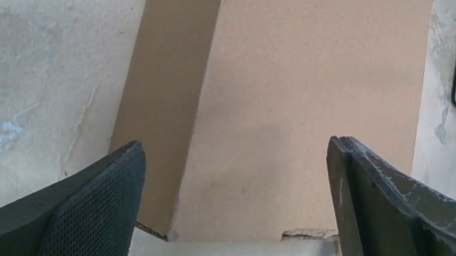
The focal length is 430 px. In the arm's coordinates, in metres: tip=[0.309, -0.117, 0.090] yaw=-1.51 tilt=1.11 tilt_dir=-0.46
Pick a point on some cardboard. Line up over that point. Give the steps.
Cardboard: pixel (278, 62)
Spot straight below the gripper: (207, 139)
Gap right in the picture ≈ 0.038 m
Gap up in the picture ≈ 0.032 m
Picture right, in the arm's axes = (cos(yaw), sin(yaw)) = (cos(-1.51), sin(-1.51)) = (0.061, -0.998)
Picture up, in the arm's axes = (-sin(yaw), cos(yaw)) = (0.998, 0.061)
Move = gap right × picture right + gap up × picture up = 0.038 × (0.061, -0.998) + 0.032 × (0.998, 0.061) = (0.034, -0.036) m
Goal = tip + move = (0.309, -0.117) + (0.034, -0.036) = (0.343, -0.153) m
Distance to move = √(0.034² + (-0.036)²) = 0.050 m
Lined up to begin with (within 0.02 m)? 0.050 ≥ 0.02, so no
